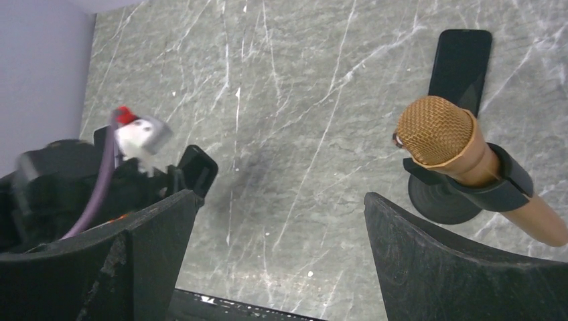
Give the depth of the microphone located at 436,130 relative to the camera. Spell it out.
Nineteen centimetres
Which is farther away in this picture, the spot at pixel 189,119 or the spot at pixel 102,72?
The spot at pixel 102,72
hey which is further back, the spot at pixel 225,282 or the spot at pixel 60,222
The spot at pixel 225,282
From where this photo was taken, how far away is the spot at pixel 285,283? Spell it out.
Fifty-three centimetres
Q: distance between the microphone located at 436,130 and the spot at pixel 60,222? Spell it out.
Thirty-six centimetres
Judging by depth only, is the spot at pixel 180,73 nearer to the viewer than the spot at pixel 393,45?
No
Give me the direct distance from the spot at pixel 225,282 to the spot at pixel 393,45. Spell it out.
Fifty-five centimetres
